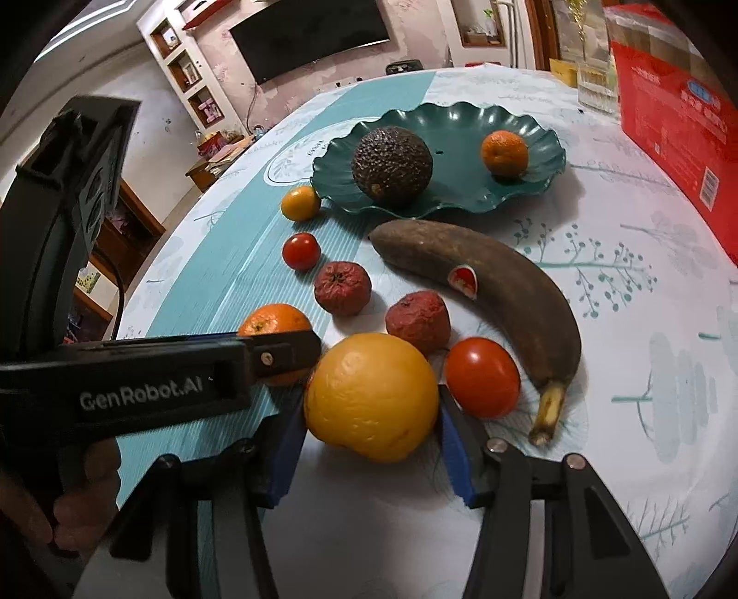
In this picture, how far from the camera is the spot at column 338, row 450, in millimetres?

129 mm.

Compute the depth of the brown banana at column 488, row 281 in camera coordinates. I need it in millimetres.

122 mm.

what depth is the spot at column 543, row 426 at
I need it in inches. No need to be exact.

4 in.

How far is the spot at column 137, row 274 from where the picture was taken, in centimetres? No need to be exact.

229 cm.

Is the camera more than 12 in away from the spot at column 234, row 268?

No.

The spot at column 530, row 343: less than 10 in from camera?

Yes.

